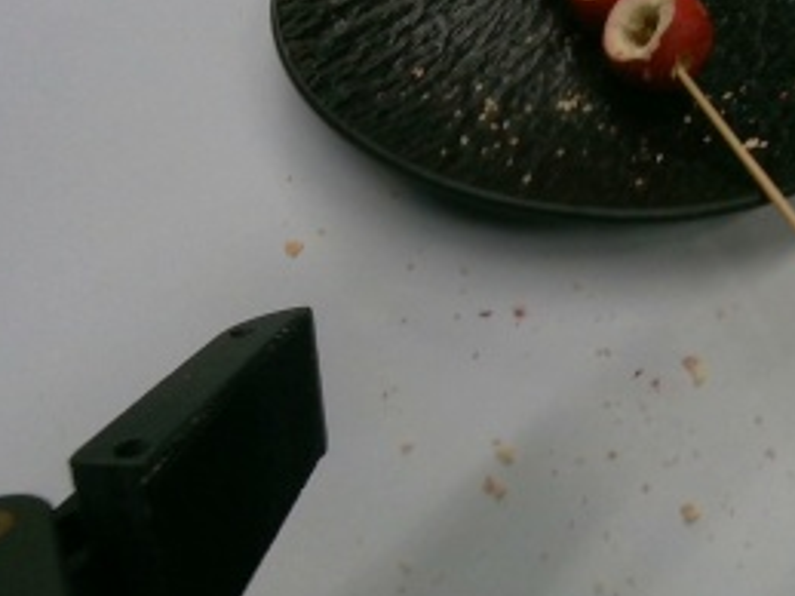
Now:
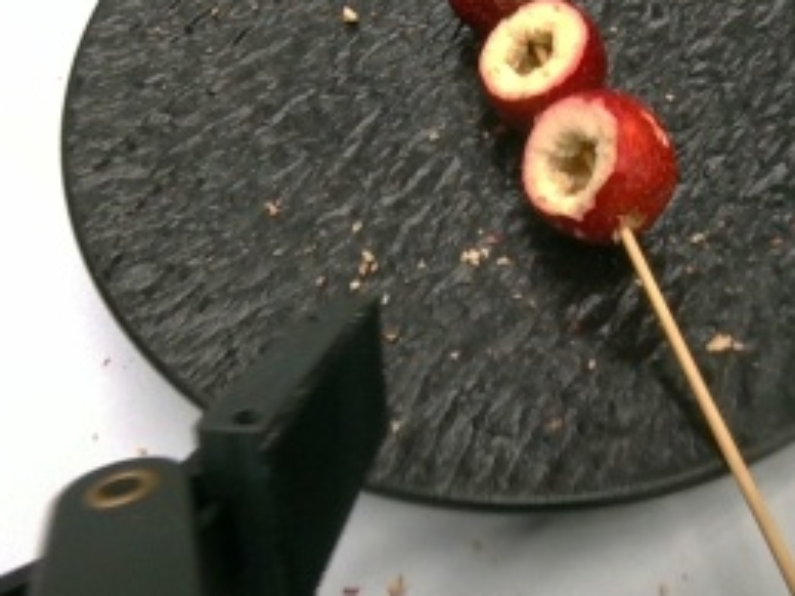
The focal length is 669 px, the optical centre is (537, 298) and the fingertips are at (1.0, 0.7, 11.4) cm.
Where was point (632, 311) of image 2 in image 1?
[685, 133]
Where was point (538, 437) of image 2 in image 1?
[625, 188]
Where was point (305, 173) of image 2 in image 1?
[439, 55]
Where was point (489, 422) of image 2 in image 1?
[590, 181]
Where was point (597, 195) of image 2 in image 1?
[661, 38]
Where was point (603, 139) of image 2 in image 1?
[664, 2]
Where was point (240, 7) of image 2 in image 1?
out of view
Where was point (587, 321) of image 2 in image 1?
[654, 138]
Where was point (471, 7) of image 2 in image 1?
out of view
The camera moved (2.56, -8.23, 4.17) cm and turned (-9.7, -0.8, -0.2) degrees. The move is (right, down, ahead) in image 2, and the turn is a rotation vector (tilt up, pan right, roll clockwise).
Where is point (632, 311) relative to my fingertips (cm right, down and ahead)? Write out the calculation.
Same point in image 1: (685, 133)
Lens distortion: small
Without the rotation = (685, 133) rotated by (9.7, 0.8, 0.2) degrees = (705, 6)
Shift in y = 6 - 311 = -305 px
Pixels from centre = 6 - 298 = -292 px
Depth = (focal length × move down - pixels from centre × move ahead) / shift = (669 × (-8.23) - (-292) × 4.17) / (-305) = (-5505.87 - (-1217.64)) / (-305) = -4288.23 / (-305) = 14.1 cm
Right of the camera = (x - centre x) × depth / focal length = (632 - 537) × 14.1 / 669 = 2.0 cm
Down from the camera = (y - centre y) × depth / focal length = (311 - 298) × 14.1 / 669 = 0.3 cm
From the fingertips = (right, down, depth) - fingertips = (2.0, 0.3, 14.1) - (1.0, 0.7, 11.4) = (1.0, -0.4, 2.7) cm
If I closed now, would that point be between the fingertips? no
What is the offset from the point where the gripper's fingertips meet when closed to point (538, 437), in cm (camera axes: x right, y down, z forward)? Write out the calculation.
Same point in image 1: (625, 188)
Lens distortion: small
Without the rotation = (625, 188) rotated by (9.7, 0.8, 0.2) degrees = (639, 67)
Shift in y = 67 - 437 = -370 px
Pixels from centre = 67 - 298 = -231 px
Depth = (focal length × move down - pixels from centre × move ahead) / shift = (669 × (-8.23) - (-231) × 4.17) / (-370) = (-5505.87 - (-963.27)) / (-370) = -4542.6 / (-370) = 12.3 cm
Right of the camera = (x - centre x) × depth / focal length = (538 - 537) × 12.3 / 669 = 0.0 cm
Down from the camera = (y - centre y) × depth / focal length = (437 - 298) × 12.3 / 669 = 2.6 cm
From the fingertips = (right, down, depth) - fingertips = (0.0, 2.6, 12.3) - (1.0, 0.7, 11.4) = (-1.0, 1.9, 0.9) cm
If I closed now, would that point be between the fingertips? no
